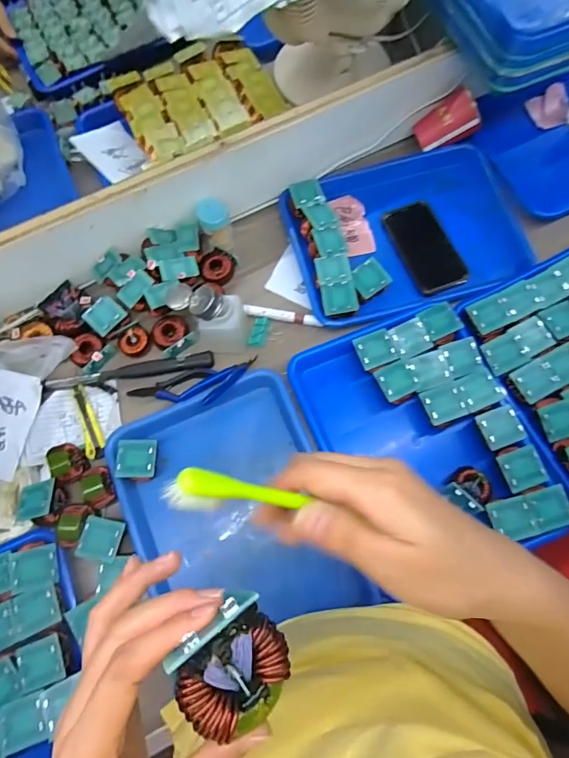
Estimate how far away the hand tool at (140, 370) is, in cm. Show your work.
Opposite edges: (44, 386), (213, 359)
Real size across the line of sight ≈ 23.9 cm
Size in the image = √((213 - 44)² + (386 - 359)²) = 171 px
Focal length ≈ 430 px
Depth = focal length × real size / size in the image = 430 × 23.9 / 171 = 60.1 cm
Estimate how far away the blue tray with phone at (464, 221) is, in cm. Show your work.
Opposite edges: (299, 270), (514, 214)
Real size across the line of sight ≈ 33.2 cm
Size in the image = √((514 - 299)² + (270 - 214)²) = 222 px
Depth = focal length × real size / size in the image = 430 × 33.2 / 222 = 64.3 cm
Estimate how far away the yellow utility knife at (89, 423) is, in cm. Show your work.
Opposite edges: (79, 385), (94, 459)
Real size across the line of sight ≈ 10.3 cm
Size in the image = √((94 - 79)² + (459 - 385)²) = 76 px
Depth = focal length × real size / size in the image = 430 × 10.3 / 76 = 58.3 cm
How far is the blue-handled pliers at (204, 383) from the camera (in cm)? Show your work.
Opposite edges: (126, 392), (250, 366)
Real size across the line of sight ≈ 17.1 cm
Size in the image = √((250 - 126)² + (392 - 366)²) = 127 px
Depth = focal length × real size / size in the image = 430 × 17.1 / 127 = 57.9 cm
